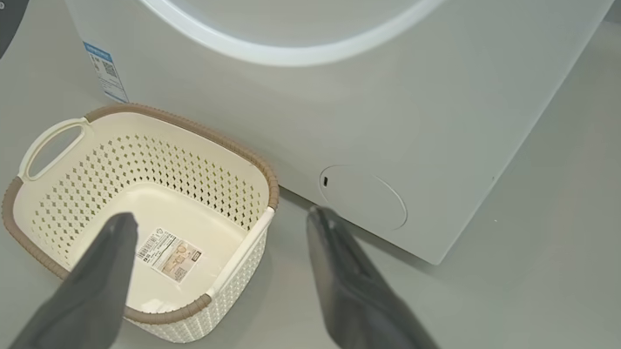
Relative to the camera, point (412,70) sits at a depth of 353 mm.
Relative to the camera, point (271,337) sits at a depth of 494 mm.
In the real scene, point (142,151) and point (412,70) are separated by 375 mm, point to point.
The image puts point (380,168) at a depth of 456 mm.
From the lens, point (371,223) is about 532 mm away.
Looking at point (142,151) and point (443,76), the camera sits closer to point (443,76).
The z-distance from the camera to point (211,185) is 550 mm.
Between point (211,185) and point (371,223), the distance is 203 mm.
